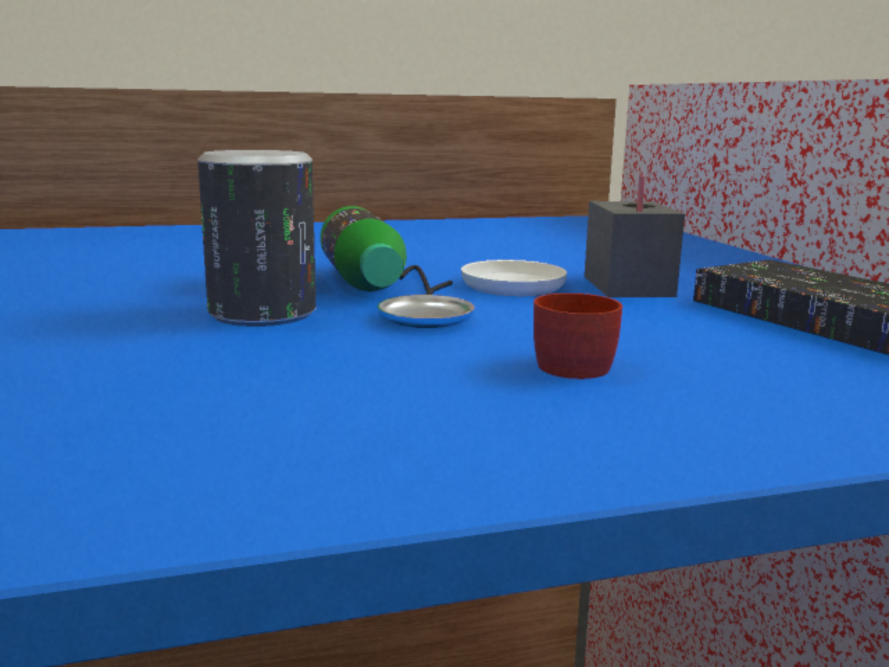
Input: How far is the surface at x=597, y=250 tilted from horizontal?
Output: approximately 90°
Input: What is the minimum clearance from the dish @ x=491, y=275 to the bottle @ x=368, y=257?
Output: approximately 2 inches
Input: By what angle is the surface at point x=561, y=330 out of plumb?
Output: approximately 2°
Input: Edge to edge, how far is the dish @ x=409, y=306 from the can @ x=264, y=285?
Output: approximately 2 inches
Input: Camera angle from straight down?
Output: approximately 74°
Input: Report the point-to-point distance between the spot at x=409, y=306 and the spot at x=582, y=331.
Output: approximately 7 inches
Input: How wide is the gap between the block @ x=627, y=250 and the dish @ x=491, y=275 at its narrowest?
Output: approximately 1 inch
